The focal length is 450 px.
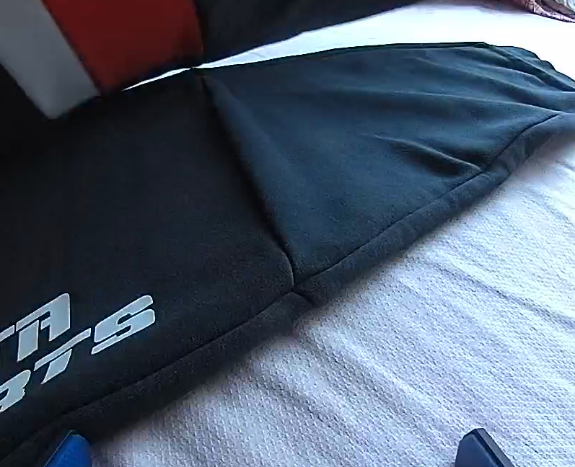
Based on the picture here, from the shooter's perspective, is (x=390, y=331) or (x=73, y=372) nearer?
(x=73, y=372)

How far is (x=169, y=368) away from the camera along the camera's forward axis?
0.383 feet

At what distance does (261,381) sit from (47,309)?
8.2 cm

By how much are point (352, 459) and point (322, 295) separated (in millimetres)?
52

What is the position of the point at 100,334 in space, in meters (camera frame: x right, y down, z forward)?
(-0.058, 0.030, 0.128)

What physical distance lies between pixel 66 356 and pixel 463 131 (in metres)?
0.208

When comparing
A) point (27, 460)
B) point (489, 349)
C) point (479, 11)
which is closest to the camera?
point (27, 460)

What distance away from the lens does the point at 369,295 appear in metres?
0.148

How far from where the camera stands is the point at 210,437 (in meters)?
0.109

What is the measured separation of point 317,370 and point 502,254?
9.3 centimetres

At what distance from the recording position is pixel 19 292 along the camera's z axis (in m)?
0.148

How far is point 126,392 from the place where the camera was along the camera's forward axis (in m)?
0.110

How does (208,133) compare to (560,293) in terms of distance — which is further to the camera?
(208,133)

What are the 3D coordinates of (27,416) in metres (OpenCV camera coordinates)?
(-0.074, 0.049, 0.102)

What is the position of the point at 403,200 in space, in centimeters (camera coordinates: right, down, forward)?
(4.5, -1.4, 17.2)

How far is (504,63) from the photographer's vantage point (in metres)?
0.334

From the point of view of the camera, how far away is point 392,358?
0.421ft

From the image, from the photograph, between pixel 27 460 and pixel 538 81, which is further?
pixel 538 81

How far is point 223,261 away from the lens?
147 mm

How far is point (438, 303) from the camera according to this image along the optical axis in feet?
0.478

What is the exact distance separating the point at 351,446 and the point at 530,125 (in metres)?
0.199

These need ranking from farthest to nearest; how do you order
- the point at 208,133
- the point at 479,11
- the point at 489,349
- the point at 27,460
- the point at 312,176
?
1. the point at 479,11
2. the point at 208,133
3. the point at 312,176
4. the point at 489,349
5. the point at 27,460

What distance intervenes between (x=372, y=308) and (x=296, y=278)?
0.029 m
